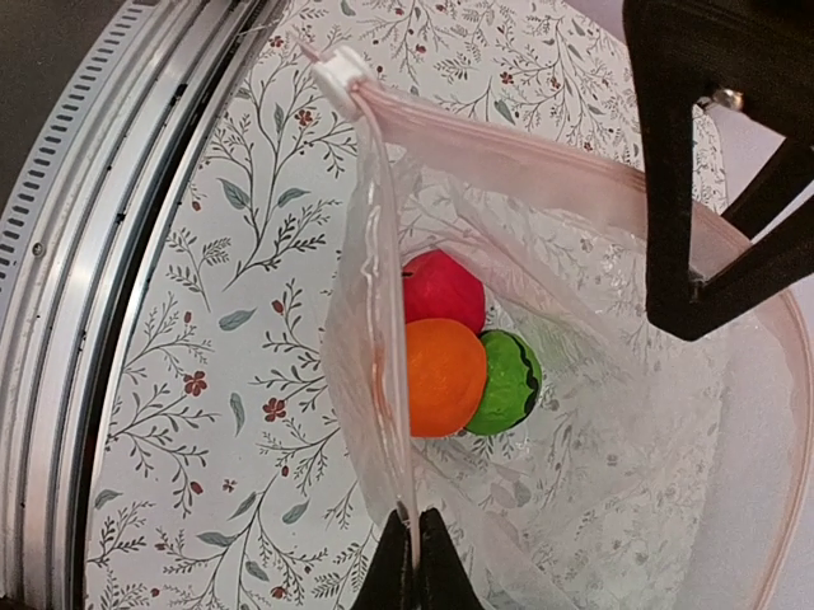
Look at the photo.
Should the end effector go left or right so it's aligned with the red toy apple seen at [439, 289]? Right.
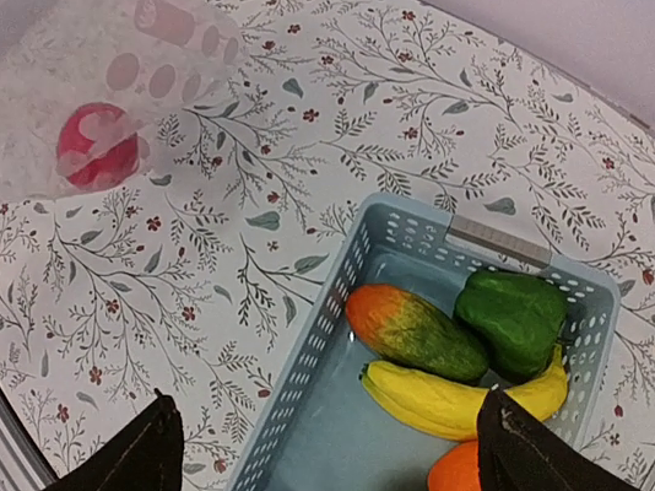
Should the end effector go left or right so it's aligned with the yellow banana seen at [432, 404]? Right.
